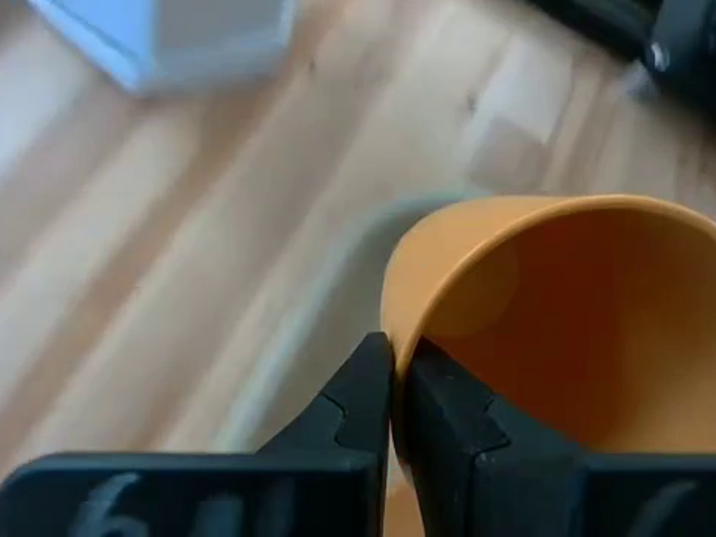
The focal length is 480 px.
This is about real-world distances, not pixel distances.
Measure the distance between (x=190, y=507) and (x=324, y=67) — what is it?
253 millimetres

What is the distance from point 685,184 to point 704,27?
95 mm

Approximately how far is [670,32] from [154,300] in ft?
1.050

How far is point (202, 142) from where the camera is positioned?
0.228 meters

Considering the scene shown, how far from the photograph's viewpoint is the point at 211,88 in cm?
23.8

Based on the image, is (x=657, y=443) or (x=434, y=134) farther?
(x=434, y=134)

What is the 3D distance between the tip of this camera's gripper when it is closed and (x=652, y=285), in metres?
0.063

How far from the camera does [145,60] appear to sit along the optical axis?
20.5cm

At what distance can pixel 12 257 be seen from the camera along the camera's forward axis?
0.638 feet

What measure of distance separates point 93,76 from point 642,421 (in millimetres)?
258

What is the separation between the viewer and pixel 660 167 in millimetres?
282

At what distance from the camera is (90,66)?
228 millimetres

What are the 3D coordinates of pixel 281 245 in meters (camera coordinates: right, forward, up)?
(-0.035, 0.220, 0.010)

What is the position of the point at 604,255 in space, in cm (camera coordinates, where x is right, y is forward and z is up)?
(6.3, 12.3, 0.3)

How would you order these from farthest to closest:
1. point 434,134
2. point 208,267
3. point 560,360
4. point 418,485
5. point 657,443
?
point 434,134
point 208,267
point 560,360
point 657,443
point 418,485

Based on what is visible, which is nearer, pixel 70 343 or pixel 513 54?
pixel 70 343

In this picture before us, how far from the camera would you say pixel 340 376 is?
8.1cm

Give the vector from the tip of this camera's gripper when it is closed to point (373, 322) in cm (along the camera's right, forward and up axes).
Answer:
(-0.3, 9.9, -0.3)

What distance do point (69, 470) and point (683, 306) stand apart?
0.399 feet

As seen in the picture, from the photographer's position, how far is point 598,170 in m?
0.271

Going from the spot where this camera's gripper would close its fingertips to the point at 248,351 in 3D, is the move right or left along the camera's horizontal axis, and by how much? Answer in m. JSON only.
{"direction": "left", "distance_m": 0.055}

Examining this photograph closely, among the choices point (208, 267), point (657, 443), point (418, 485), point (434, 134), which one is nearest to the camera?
point (418, 485)

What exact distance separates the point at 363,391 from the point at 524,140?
232 millimetres

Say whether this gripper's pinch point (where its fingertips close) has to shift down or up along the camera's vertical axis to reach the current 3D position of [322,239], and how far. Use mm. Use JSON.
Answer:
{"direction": "up", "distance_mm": 34}

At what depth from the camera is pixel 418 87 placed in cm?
26.5

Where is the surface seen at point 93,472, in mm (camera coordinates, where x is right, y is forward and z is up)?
(-19, 34, -15)

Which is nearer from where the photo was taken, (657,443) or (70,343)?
(657,443)
